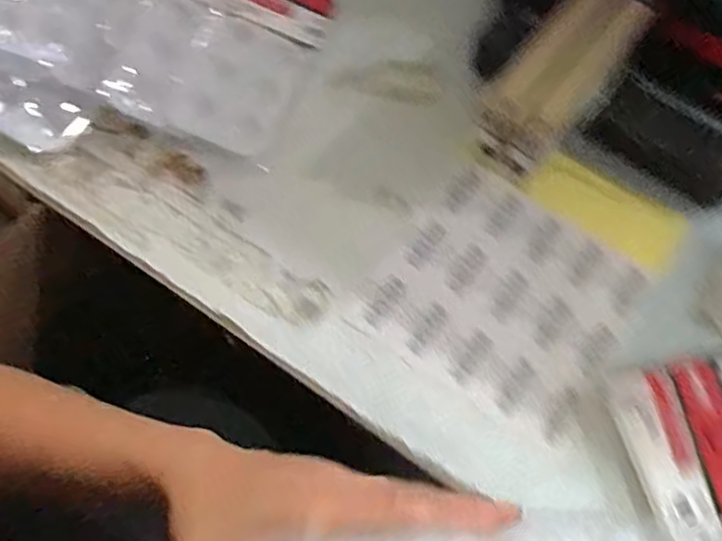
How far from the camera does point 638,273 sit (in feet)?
1.658

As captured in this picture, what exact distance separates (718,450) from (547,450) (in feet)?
0.389

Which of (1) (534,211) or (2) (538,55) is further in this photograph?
(1) (534,211)

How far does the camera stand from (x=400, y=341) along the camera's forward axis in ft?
1.621

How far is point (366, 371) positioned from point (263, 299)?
0.099m

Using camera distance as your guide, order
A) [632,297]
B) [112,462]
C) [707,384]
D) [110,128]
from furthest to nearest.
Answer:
1. [110,128]
2. [632,297]
3. [707,384]
4. [112,462]

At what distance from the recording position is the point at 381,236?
52.1cm

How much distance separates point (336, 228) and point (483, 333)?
14.6cm

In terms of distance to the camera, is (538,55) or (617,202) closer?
(538,55)

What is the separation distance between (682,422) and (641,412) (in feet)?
0.094

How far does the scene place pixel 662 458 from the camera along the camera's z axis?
436mm

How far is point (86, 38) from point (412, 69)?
10.81 inches

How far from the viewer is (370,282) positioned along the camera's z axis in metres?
0.509

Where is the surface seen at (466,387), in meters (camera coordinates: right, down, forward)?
(0.082, 0.088, 0.481)

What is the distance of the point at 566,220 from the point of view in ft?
1.707

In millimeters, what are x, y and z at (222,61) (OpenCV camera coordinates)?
(-117, -181, 559)

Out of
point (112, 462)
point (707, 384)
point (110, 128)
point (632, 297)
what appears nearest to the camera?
point (112, 462)

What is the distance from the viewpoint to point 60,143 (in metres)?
0.557

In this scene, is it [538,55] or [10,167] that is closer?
[538,55]

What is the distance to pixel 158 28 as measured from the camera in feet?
1.817

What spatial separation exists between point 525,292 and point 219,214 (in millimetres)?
258

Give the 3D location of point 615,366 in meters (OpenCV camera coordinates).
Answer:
(0.197, 0.074, 0.476)

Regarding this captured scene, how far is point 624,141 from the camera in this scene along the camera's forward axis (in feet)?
1.714
